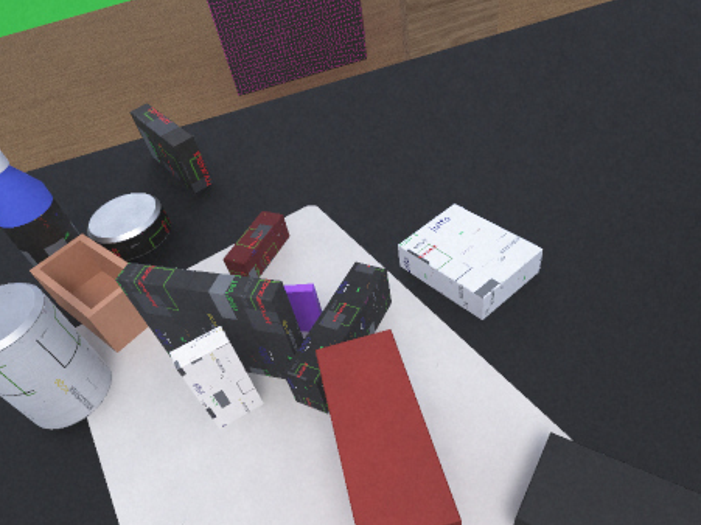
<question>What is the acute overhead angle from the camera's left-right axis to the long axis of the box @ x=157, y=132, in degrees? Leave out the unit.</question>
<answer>51</answer>
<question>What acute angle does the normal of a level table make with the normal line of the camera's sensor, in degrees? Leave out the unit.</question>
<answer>47</answer>
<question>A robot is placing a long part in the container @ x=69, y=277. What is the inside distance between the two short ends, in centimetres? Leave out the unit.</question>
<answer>10.1</answer>
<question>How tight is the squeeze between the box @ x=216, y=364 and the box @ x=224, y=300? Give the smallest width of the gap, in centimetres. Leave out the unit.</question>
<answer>1.4</answer>
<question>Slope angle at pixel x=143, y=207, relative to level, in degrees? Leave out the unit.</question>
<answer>0</answer>
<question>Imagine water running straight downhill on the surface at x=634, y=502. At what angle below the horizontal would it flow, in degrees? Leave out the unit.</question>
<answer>0</answer>
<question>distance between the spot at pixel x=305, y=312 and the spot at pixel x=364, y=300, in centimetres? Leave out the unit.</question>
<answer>5.7</answer>
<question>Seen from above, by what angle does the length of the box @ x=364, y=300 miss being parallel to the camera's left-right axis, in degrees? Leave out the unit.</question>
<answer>63</answer>
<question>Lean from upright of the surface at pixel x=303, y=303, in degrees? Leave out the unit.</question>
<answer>0</answer>
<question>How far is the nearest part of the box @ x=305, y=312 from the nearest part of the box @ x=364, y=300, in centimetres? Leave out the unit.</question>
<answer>1.3</answer>
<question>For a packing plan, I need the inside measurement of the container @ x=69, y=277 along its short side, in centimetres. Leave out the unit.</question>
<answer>4.7</answer>
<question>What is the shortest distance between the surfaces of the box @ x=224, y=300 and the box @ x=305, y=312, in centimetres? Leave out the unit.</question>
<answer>3.0</answer>
